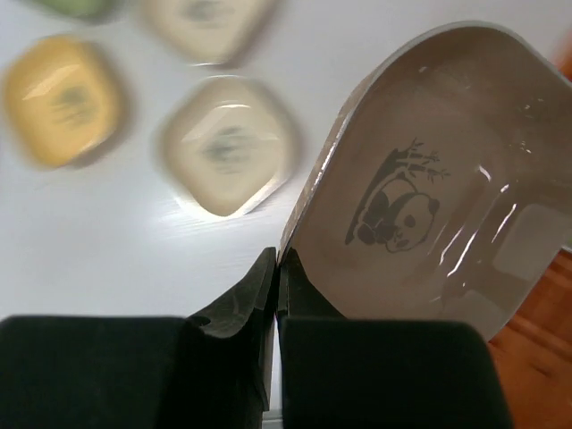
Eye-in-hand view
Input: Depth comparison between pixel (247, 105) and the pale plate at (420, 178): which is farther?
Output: Pixel (247, 105) is further.
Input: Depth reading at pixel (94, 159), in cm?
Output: 46 centimetres.
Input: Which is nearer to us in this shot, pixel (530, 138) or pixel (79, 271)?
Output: Pixel (530, 138) is closer to the camera.
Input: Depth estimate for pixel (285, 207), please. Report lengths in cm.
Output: It's about 43 centimetres away.
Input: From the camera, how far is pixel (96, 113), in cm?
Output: Looks like 46 centimetres.
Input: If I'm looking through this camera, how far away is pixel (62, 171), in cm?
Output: Close to 47 centimetres.
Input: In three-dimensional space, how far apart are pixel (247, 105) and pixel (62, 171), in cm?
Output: Somewhere around 27 centimetres.
